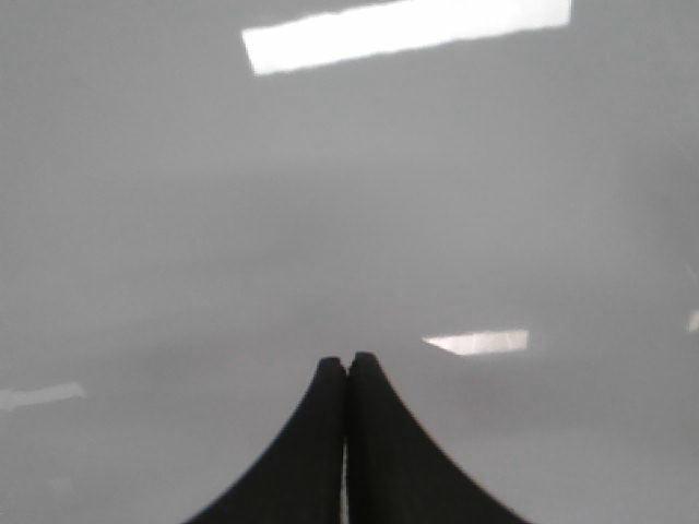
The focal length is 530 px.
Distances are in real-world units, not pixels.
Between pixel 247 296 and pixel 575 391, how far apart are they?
143 millimetres

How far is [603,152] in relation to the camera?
0.216 m

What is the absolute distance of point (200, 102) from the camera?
216 millimetres

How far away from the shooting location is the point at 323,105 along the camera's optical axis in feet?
0.706

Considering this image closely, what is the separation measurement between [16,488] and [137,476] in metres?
0.048

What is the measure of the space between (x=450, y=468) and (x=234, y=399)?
0.161m

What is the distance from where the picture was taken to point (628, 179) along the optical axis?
217 millimetres

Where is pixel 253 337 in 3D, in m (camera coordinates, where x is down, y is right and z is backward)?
(0.036, -0.041, -0.219)

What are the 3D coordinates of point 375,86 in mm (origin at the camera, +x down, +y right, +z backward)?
(-66, 9, -215)

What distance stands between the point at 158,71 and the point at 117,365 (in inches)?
4.71

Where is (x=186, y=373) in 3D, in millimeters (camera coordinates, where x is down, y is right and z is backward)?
(50, -68, -219)

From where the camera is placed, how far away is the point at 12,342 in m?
0.214

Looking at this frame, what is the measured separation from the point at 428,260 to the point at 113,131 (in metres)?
0.137

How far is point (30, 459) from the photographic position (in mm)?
217

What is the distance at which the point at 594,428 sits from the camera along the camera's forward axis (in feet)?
0.741

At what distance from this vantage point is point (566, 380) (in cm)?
22.6

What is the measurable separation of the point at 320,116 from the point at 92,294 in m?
0.117

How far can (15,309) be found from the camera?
8.39 inches
